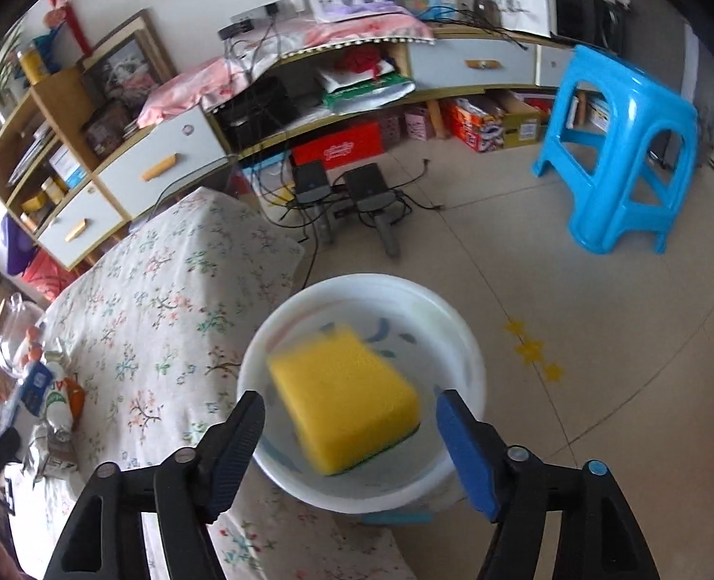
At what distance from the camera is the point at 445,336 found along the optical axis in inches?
9.42

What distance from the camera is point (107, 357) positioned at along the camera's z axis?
10.29 inches

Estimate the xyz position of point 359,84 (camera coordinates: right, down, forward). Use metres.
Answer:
(0.011, -0.576, 0.692)

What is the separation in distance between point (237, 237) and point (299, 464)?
0.31 m

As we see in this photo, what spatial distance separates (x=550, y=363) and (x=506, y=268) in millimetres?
226

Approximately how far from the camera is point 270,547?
13.8 centimetres

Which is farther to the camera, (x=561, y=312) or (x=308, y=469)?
(x=561, y=312)

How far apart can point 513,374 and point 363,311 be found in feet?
1.15

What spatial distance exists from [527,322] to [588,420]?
229 millimetres

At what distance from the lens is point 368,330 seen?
1.011ft

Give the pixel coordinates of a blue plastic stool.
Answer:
(621, 152)

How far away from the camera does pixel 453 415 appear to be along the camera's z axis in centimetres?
9.2

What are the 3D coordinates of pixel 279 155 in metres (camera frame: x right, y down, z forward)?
(-0.226, -0.404, 0.810)

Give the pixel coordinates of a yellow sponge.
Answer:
[344,398]

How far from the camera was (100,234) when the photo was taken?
700mm

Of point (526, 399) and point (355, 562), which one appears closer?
point (355, 562)

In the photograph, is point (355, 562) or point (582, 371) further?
point (582, 371)

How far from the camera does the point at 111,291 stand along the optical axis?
0.33 metres

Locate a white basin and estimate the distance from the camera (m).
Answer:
(466, 345), 0.207 m

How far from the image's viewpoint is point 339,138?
83.9cm
